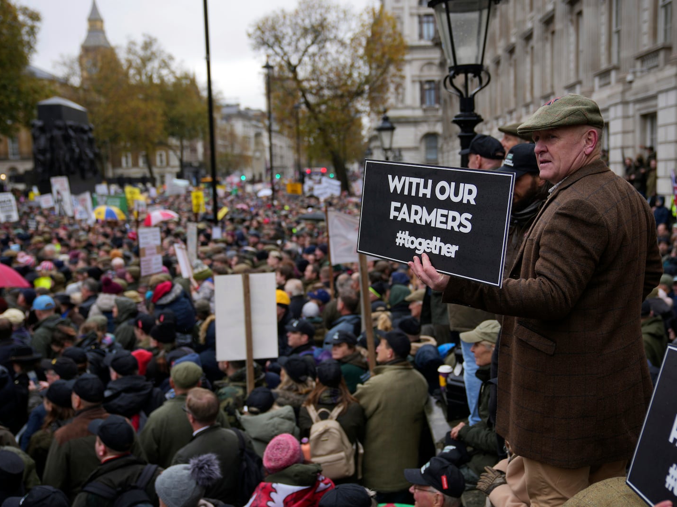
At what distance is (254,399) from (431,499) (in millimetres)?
1876

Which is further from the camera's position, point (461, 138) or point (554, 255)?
point (461, 138)

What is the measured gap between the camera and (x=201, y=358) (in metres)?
7.44

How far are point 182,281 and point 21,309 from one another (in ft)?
7.92

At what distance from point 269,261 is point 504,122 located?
24749mm

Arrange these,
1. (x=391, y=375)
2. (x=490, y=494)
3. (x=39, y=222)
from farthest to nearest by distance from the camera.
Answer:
(x=39, y=222), (x=391, y=375), (x=490, y=494)

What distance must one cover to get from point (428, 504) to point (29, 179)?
124 feet

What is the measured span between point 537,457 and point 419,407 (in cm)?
282

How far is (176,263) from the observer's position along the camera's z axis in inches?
585

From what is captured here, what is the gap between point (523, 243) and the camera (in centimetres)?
250

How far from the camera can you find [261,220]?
2583cm

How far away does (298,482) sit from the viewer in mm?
3951

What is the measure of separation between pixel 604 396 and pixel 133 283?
36.2 ft

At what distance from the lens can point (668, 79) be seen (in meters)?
16.1

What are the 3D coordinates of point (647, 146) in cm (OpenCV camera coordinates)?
(841, -292, 1847)

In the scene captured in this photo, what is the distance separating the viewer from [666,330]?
7.34m

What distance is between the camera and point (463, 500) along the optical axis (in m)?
3.98

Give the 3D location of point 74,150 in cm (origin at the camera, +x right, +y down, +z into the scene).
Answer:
(-1146, -446, 3003)

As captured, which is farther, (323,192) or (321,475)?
(323,192)

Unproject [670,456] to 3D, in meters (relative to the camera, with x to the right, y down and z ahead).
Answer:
(0.88, 0.54, 1.80)

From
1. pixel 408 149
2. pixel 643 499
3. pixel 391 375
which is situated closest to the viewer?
pixel 643 499

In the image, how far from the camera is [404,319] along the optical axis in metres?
6.56
